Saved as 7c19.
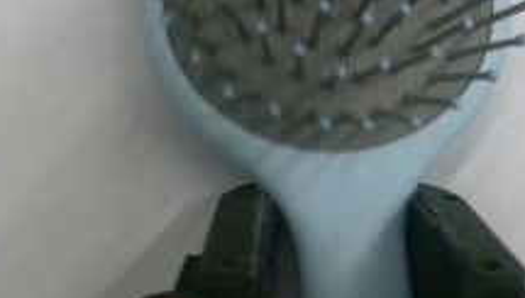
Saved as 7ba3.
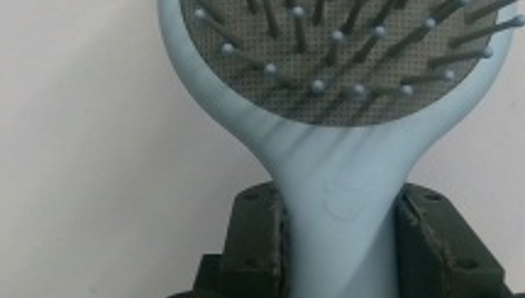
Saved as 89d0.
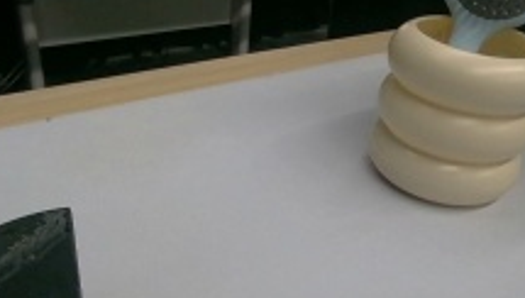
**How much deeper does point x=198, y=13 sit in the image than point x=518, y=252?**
1.63 m

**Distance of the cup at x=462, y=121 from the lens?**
0.30 m

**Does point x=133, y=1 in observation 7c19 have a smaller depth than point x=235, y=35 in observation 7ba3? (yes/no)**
No

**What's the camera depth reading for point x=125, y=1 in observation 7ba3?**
0.23 m

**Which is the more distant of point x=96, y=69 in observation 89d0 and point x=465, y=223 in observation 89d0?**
Point x=96, y=69 in observation 89d0

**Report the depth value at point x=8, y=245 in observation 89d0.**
0.07 m

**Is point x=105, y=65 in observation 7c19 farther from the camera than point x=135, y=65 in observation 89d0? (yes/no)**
No

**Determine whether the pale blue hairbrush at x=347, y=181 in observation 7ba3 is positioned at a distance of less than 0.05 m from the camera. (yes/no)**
No

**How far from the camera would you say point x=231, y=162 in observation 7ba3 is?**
0.20 m

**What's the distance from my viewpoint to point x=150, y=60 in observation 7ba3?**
0.22 m

